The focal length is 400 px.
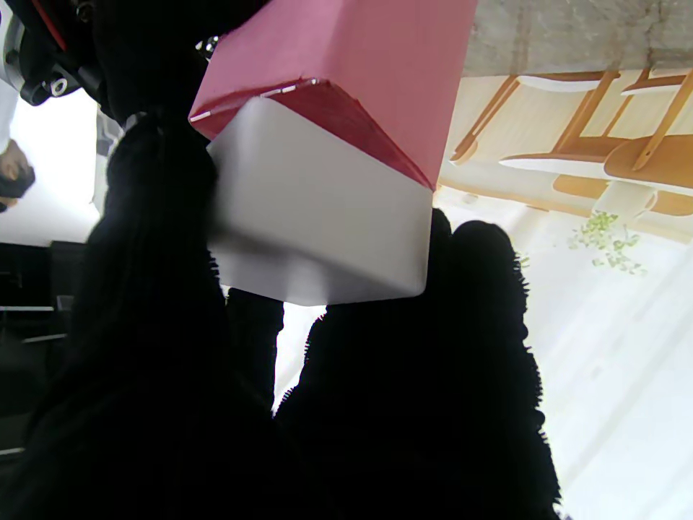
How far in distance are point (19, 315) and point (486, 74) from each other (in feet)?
13.180

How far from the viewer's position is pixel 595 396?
35.2 centimetres

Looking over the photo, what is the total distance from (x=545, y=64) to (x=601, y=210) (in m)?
0.228

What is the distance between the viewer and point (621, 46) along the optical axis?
42.6 centimetres

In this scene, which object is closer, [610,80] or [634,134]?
[634,134]

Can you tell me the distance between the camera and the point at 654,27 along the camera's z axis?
0.375m

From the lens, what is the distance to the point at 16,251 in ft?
10.297

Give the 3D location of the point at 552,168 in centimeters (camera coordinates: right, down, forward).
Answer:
(24.6, -10.9, 49.7)

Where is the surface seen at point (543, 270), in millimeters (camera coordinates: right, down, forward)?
(208, 11, 441)

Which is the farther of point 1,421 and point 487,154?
point 1,421

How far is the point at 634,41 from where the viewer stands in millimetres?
410

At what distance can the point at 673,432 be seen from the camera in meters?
0.306

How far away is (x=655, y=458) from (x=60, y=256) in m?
4.065

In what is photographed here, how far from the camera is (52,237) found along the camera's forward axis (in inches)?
122.11

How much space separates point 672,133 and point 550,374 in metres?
0.264

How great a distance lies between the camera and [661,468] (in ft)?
0.989

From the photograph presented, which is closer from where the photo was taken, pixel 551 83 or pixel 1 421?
pixel 551 83

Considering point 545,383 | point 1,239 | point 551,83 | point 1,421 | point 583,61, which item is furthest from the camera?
point 1,239

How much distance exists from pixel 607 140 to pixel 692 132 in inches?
2.91

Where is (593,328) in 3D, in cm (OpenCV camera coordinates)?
(22.3, 6.3, 37.7)

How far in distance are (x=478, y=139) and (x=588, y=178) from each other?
211 mm

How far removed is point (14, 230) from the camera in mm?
2956

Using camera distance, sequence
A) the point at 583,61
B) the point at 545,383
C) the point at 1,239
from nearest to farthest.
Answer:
the point at 545,383 < the point at 583,61 < the point at 1,239
